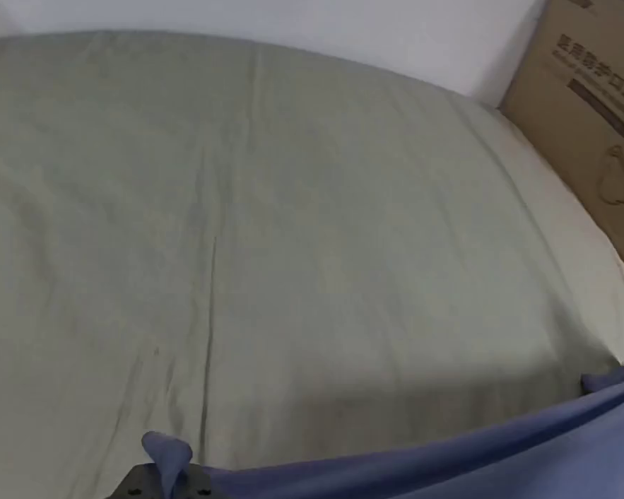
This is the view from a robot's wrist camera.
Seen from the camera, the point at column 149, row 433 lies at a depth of 209 mm.
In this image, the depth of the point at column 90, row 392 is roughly 218 mm.
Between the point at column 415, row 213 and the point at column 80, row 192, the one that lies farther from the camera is the point at column 415, row 213.
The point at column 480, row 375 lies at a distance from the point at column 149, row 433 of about 297 mm.
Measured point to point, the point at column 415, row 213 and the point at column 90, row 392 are 410 mm apart.
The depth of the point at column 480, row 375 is 356 mm.
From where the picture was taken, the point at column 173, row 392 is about 241 mm away.
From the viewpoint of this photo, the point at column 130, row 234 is 321 mm away.
